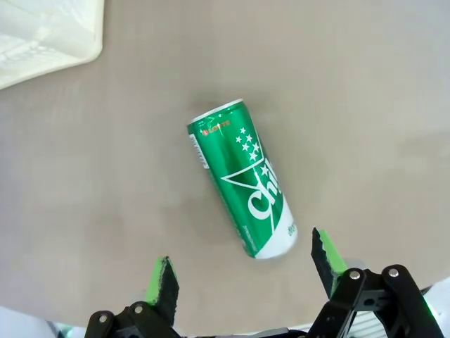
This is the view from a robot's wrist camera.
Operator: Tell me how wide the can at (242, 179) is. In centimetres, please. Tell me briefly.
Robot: It's about 4.6 cm across.
